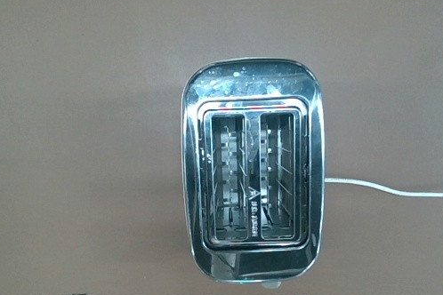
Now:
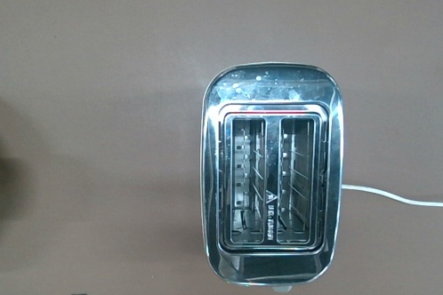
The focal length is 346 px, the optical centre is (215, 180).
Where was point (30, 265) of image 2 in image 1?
[23, 269]
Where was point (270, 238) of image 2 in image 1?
[255, 235]
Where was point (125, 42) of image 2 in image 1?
[108, 43]
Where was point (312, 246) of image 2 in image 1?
[297, 241]
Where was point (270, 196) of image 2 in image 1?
[253, 193]
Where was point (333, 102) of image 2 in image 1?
[313, 96]
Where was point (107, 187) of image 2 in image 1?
[96, 189]
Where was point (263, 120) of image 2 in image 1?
[243, 116]
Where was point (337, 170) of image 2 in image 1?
[319, 163]
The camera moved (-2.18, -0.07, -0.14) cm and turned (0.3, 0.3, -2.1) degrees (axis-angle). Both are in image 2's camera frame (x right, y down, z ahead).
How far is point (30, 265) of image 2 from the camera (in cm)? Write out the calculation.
In image 1: (23, 269)
Lens distortion: small
Corrected for the turn = (23, 269) rotated by (-0.3, -0.3, 2.1) degrees = (17, 264)
Shift in x = 17 − 30 = -13 px
Pixels from centre = 17 − 215 = -198 px
Depth = (focal length × move right − pixels from centre × move ahead) / shift = (346 × (-2.18) − (-198) × (-0.14)) / (-13) = (-754.28 − 27.72) / (-13) = -782 / (-13) = 60.2 cm
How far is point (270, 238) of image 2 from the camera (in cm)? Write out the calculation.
In image 1: (255, 235)
Lens distortion: small
Corrected for the turn = (255, 235) rotated by (-0.3, -0.3, 2.1) degrees = (251, 238)
Shift in x = 251 − 270 = -19 px
Pixels from centre = 251 − 215 = 36 px
Depth = (focal length × move right − pixels from centre × move ahead) / shift = (346 × (-2.18) − 36 × (-0.14)) / (-19) = (-754.28 − (-5.04)) / (-19) = -749.24 / (-19) = 39.4 cm
